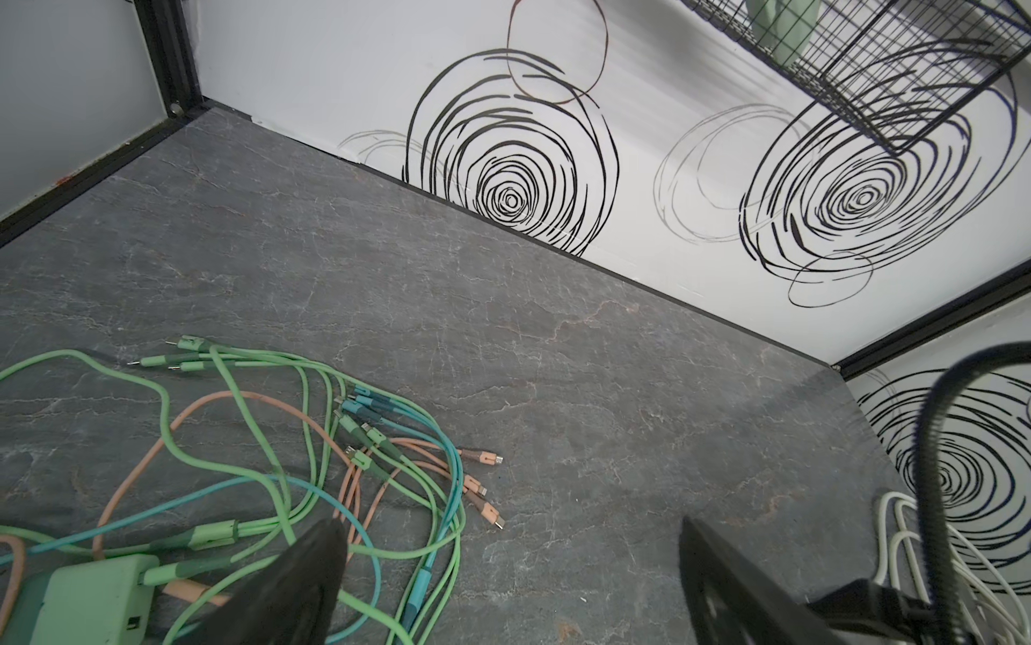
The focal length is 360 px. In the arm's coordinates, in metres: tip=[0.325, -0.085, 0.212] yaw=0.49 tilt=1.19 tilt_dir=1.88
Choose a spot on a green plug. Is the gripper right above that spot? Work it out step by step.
Green plug: at (94, 597)
Spot straight below the gripper: (382, 604)
Offset right in the image ≈ -0.141 m
Offset up in the image ≈ -0.002 m
Image right, in the arm's axes = (cos(yaw), sin(yaw)) = (cos(0.49), sin(0.49)) = (0.882, 0.471)
Image up, in the arm's axes = (-sin(yaw), cos(yaw)) = (-0.471, 0.882)
Move = offset right × image right + offset up × image up = -0.141 × (0.882, 0.471) + (-0.002) × (-0.471, 0.882) = (-0.123, -0.068) m
Goal = tip + move = (0.325, -0.085) + (-0.123, -0.068) = (0.202, -0.153) m
Distance to move = √((-0.123)² + (-0.068)²) = 0.141 m
Lined up (within 0.02 m)? 0.141 ≥ 0.02, so no
